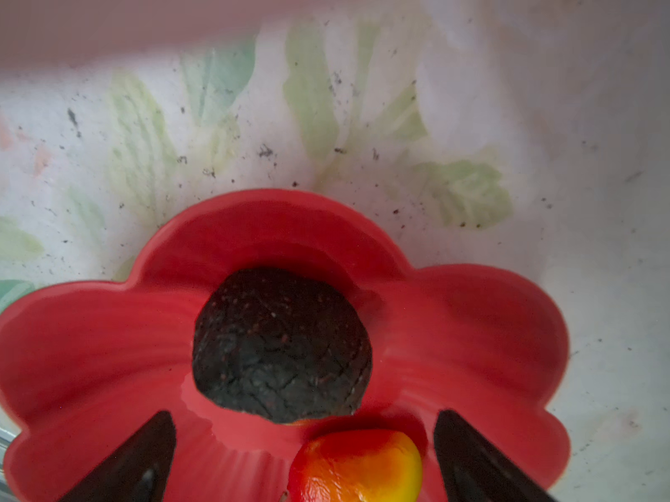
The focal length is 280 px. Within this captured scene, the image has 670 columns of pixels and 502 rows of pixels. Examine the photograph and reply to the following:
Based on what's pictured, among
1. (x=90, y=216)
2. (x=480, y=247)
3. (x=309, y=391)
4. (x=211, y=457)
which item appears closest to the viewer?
(x=309, y=391)

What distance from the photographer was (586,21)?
115mm

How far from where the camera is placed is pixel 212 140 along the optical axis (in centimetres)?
11.2

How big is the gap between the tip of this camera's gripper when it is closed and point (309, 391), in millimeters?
9

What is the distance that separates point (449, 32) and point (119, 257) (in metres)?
0.17

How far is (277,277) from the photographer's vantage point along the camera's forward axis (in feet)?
0.36

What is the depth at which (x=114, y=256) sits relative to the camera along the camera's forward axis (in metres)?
0.13

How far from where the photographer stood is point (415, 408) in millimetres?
181

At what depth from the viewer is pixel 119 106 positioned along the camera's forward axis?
10.2 centimetres

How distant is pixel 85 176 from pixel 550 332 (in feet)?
0.61

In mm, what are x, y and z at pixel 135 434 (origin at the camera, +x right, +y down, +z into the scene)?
(-55, 47, 70)

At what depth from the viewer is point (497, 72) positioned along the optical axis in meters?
0.12

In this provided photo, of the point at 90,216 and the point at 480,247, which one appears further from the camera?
the point at 480,247

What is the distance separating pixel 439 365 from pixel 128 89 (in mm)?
183

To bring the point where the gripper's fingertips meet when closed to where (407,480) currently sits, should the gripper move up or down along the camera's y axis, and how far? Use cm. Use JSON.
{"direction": "down", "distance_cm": 6.7}

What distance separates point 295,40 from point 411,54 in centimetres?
4.3

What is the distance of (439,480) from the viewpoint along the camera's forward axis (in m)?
0.17

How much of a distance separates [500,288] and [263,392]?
0.277 ft

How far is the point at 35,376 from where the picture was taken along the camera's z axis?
9.5cm

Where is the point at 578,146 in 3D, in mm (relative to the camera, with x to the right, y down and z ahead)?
(102, -41, 134)

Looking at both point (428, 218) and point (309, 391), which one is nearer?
point (309, 391)

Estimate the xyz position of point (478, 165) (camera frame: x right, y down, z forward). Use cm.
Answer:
(6.1, -3.4, 13.1)

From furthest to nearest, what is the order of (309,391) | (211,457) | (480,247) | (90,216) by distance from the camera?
(211,457) → (480,247) → (90,216) → (309,391)

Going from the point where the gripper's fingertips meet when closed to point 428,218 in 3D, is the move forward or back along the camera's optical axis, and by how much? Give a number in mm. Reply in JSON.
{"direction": "forward", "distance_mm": 45}

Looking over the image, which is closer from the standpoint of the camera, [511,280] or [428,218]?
[511,280]

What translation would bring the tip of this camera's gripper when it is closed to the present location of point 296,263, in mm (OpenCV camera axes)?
(-7, -49, 23)

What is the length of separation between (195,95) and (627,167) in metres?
0.19
